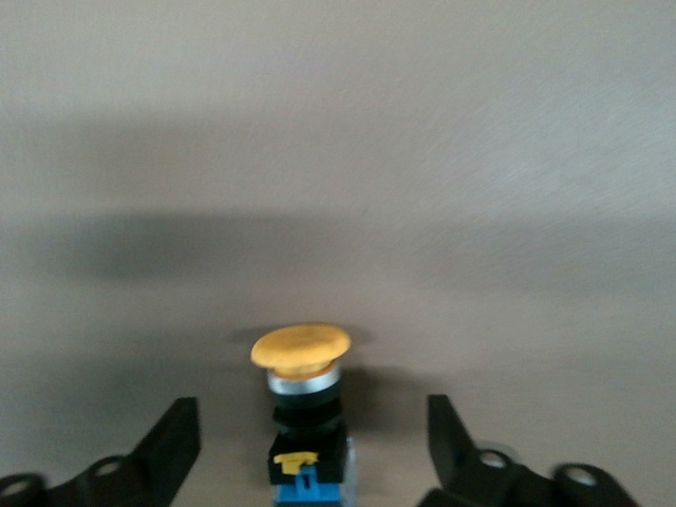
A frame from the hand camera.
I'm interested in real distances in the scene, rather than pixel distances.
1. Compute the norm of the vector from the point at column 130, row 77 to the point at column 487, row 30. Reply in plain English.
It comes to 0.147 m.
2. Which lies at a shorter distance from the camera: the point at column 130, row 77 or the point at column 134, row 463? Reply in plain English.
The point at column 134, row 463 is in front.
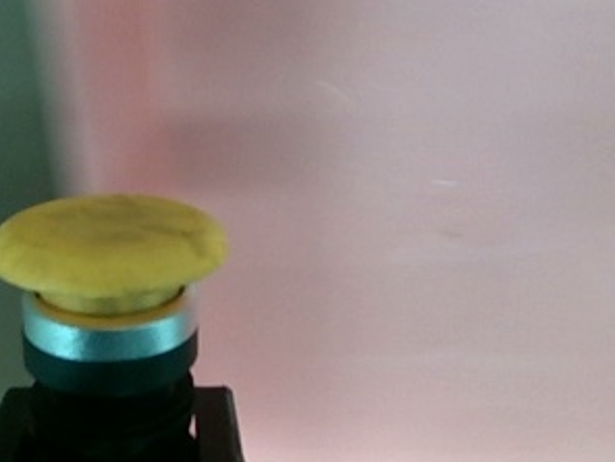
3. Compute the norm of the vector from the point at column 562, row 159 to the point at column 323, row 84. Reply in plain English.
It comes to 0.098 m.
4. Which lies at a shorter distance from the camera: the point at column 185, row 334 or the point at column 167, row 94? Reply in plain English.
The point at column 185, row 334 is in front.
